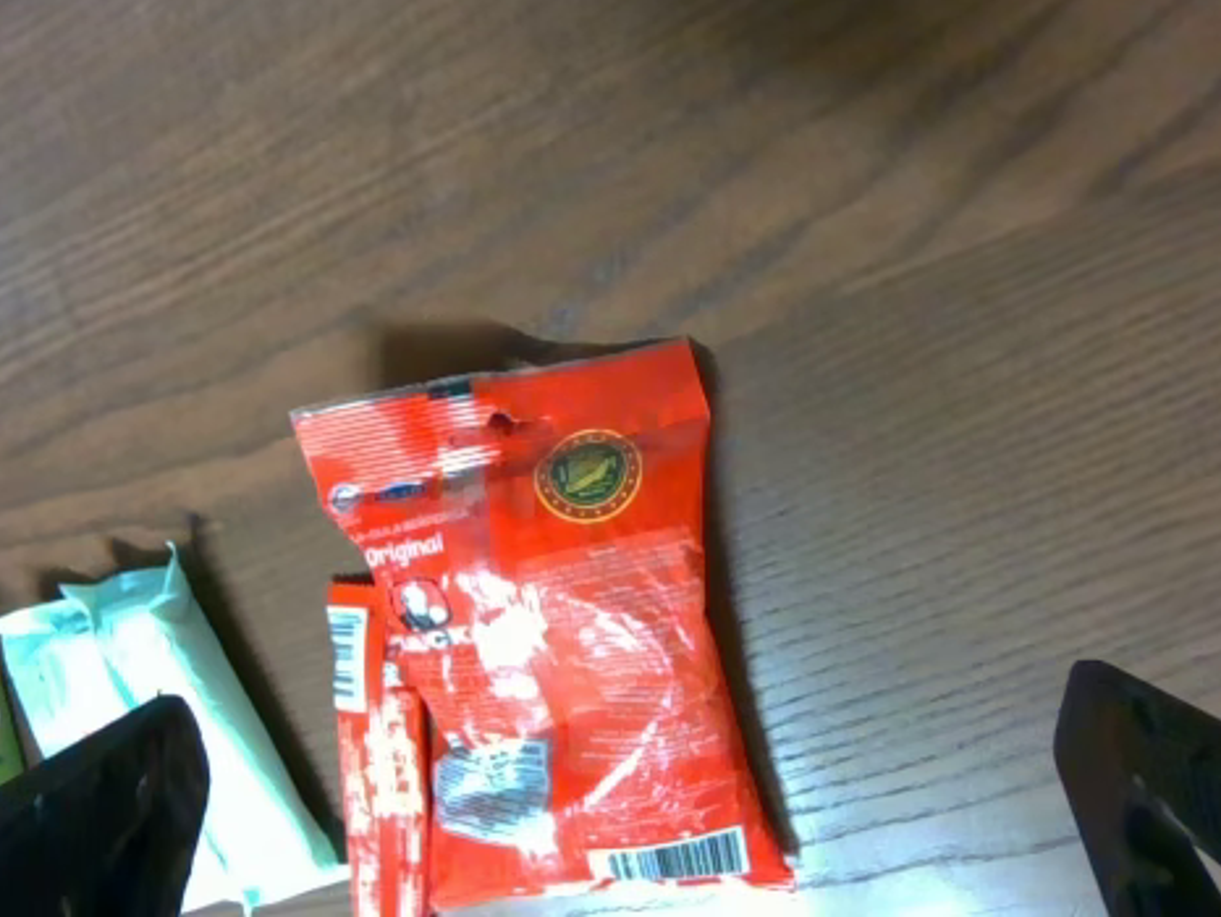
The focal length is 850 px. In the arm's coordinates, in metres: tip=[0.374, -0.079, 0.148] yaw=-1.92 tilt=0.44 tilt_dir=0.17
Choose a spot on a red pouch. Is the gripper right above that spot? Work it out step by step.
Red pouch: at (381, 708)
Going straight down, the gripper lands at: (733, 536)
Offset right in the picture: about -0.109 m
Offset up in the picture: about -0.059 m
Picture right, in the arm's axes = (cos(yaw), sin(yaw)) = (cos(-1.92), sin(-1.92)) = (-0.342, -0.940)
Picture up, in the arm's axes = (-sin(yaw), cos(yaw)) = (0.940, -0.342)
Move = offset right * picture right + offset up * picture up = -0.109 * (-0.342, -0.940) + (-0.059) * (0.940, -0.342) = (-0.018, 0.123) m
Target = tip + move = (0.374, -0.079) + (-0.018, 0.123) = (0.356, 0.044) m
Distance to move = sqrt((-0.018)^2 + 0.123^2) = 0.124 m
Lined up (within 0.02 m)? 0.124 >= 0.02, so no
